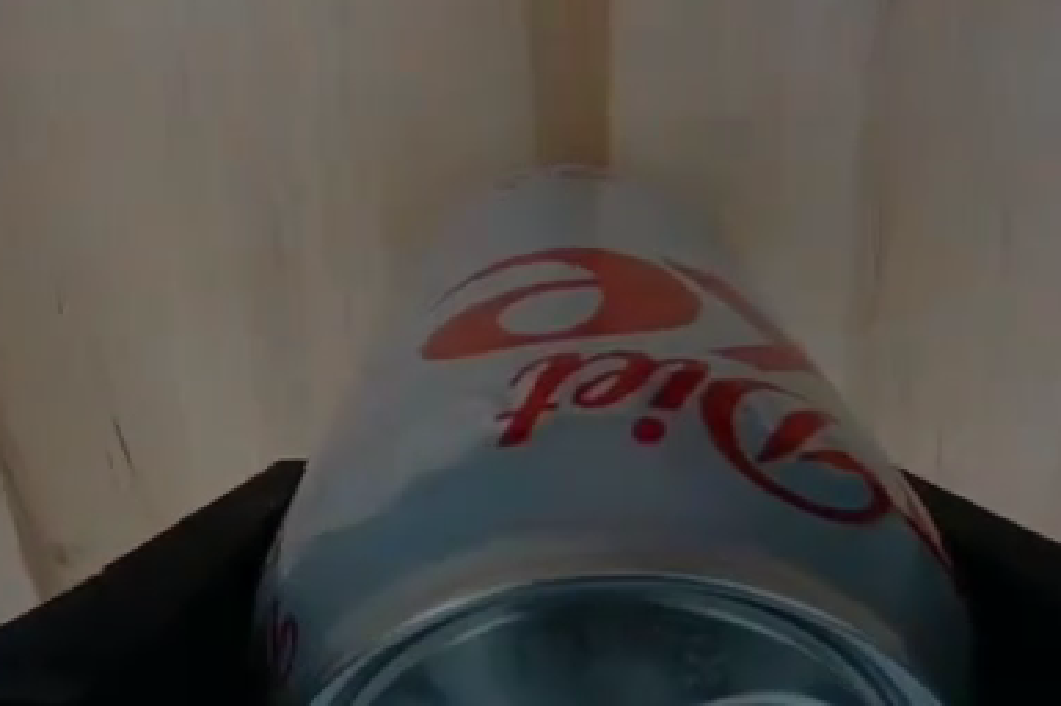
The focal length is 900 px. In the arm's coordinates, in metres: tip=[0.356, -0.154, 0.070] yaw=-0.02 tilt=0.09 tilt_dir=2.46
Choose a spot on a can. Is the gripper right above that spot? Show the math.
Can: at (626, 434)
Where the gripper would land: (576, 511)
Gap right in the image ~ 0.003 m
Gap up in the image ~ 0.025 m
Image right, in the arm's axes = (cos(yaw), sin(yaw)) = (cos(-0.02), sin(-0.02)) = (1.000, -0.020)
Image up, in the arm's axes = (-sin(yaw), cos(yaw)) = (0.020, 1.000)
Move = gap right * image right + gap up * image up = 0.003 * (1.000, -0.020) + 0.025 * (0.020, 1.000) = (0.004, 0.025) m
New position = tip + move = (0.356, -0.154) + (0.004, 0.025) = (0.360, -0.129) m
Distance to move = sqrt(0.004**2 + 0.025**2) = 0.025 m
Lined up (within 0.02 m)? 0.025 >= 0.02, so no
